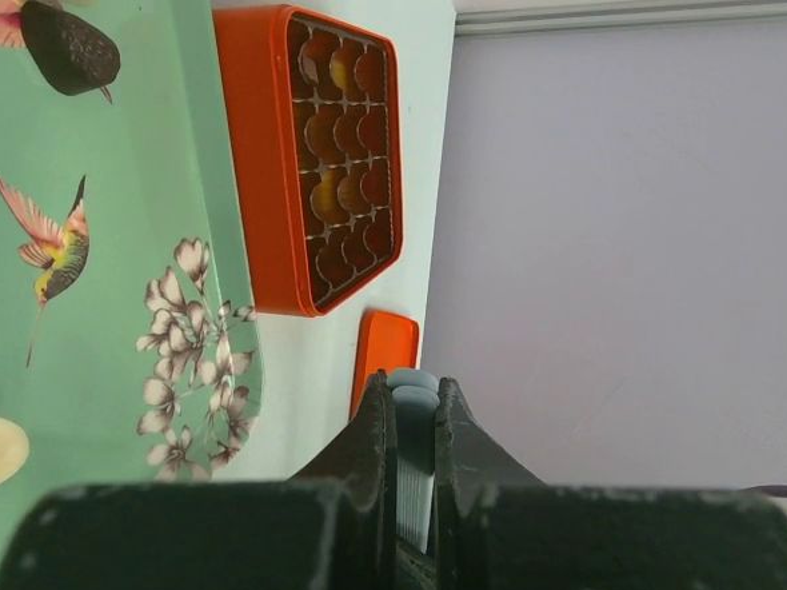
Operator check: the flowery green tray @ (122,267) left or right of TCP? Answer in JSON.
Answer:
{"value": "left"}
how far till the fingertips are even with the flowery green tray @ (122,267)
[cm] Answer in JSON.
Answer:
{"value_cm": 10.1}
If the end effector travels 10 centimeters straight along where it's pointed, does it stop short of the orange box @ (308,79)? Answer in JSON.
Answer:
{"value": true}
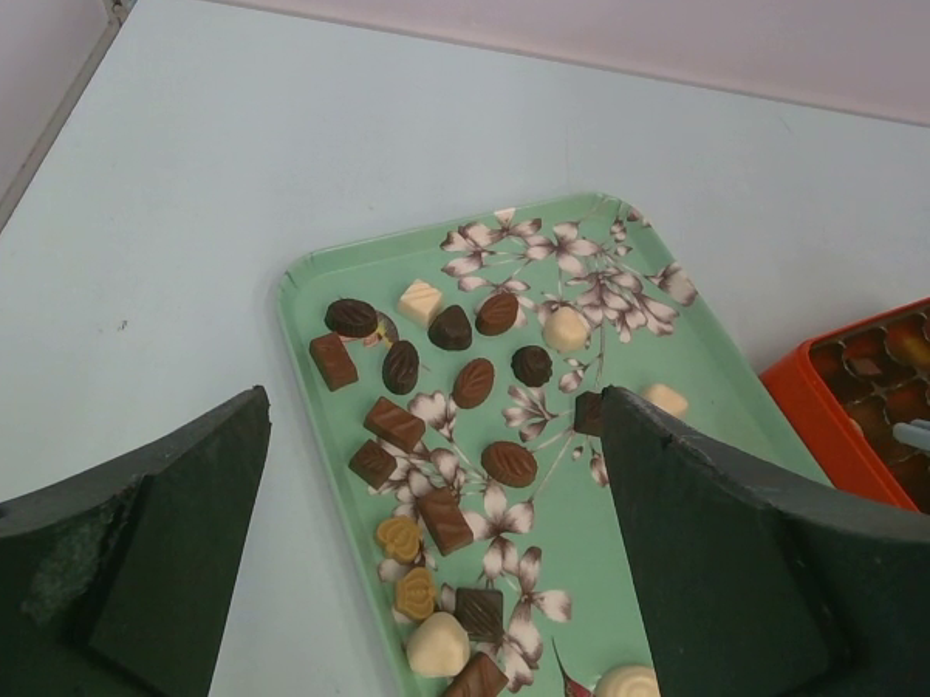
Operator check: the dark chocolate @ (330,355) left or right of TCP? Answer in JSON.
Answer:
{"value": "left"}
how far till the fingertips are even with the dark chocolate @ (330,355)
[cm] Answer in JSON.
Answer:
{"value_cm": 15.5}
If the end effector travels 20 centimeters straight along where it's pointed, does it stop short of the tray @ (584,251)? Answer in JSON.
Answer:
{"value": true}
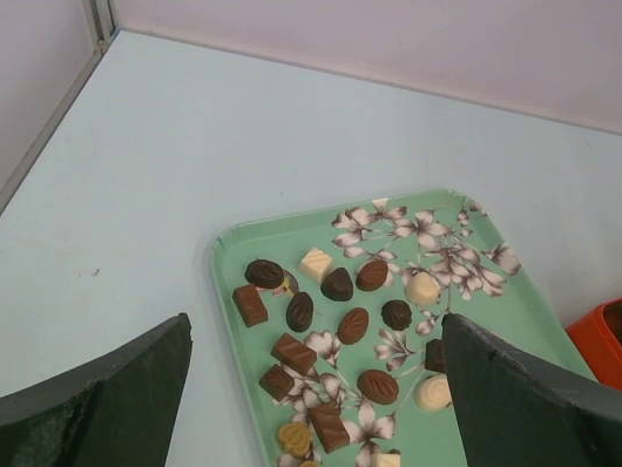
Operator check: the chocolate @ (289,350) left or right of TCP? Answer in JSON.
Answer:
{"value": "left"}
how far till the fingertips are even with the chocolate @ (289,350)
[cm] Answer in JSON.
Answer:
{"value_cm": 11.1}
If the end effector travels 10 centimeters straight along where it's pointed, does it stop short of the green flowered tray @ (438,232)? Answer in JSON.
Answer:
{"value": true}
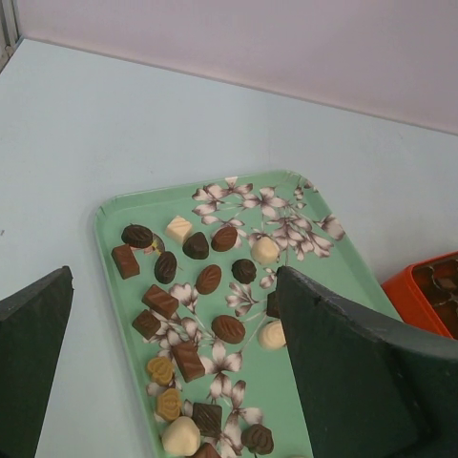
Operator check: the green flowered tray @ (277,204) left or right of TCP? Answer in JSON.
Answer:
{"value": "right"}
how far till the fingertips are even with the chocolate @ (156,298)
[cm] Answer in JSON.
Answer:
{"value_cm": 11.0}
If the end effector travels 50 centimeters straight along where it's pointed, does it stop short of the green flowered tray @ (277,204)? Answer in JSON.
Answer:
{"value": false}
